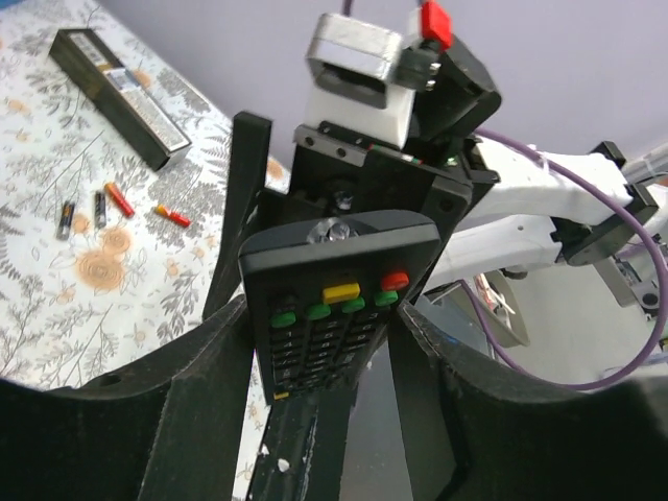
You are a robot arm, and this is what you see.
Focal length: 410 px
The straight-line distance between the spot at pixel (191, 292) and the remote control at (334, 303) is 394 mm.
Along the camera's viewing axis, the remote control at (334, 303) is 110 mm out.
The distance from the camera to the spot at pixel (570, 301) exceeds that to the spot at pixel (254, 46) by 934 mm.
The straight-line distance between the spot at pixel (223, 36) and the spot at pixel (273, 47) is 80 mm.
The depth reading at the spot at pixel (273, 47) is 640 mm.
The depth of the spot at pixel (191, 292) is 470 mm.
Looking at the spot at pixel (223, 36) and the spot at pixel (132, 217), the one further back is the spot at pixel (223, 36).
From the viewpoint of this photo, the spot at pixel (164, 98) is 595 mm away.
